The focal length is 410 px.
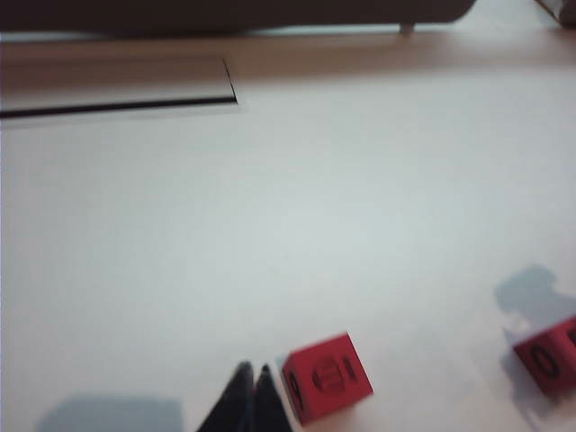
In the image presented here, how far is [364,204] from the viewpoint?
18.80 inches

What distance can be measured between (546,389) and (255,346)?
274 millimetres

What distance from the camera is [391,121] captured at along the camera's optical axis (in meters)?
0.569

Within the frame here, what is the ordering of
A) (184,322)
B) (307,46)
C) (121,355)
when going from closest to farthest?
(121,355) → (184,322) → (307,46)

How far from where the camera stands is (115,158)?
45.7 cm

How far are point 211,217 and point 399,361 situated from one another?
0.235 metres

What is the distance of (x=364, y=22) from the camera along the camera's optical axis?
64.2 centimetres

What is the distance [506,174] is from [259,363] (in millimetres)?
407

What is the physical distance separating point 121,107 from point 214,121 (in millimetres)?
112

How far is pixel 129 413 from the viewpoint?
12.71 inches

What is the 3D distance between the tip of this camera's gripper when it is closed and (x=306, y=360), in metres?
0.236

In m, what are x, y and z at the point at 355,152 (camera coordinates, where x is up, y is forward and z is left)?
(0.083, 0.523, -0.077)

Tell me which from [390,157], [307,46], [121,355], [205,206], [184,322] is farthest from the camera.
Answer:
[307,46]

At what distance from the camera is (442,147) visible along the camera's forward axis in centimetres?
55.6

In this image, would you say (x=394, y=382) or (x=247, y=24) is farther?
(x=247, y=24)

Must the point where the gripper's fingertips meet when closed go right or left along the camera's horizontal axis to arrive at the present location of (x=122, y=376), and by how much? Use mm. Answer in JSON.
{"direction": "left", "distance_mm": 132}

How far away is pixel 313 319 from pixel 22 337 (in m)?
0.249

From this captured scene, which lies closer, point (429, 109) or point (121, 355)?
point (121, 355)

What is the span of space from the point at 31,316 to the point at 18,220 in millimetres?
103

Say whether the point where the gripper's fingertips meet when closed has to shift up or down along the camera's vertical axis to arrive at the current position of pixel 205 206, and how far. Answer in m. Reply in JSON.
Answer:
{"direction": "up", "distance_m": 0.049}

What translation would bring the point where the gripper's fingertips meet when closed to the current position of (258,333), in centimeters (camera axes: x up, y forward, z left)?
(-6.9, 27.9, 2.4)

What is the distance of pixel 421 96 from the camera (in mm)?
611

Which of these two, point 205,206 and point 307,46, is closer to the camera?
point 205,206

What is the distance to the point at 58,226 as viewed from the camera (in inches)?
15.79

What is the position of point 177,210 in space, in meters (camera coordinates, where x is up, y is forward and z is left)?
(0.007, 0.432, 0.125)

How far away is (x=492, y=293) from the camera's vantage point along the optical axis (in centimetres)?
43.8

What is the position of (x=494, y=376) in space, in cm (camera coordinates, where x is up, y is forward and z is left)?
(-15.0, 38.7, -18.7)
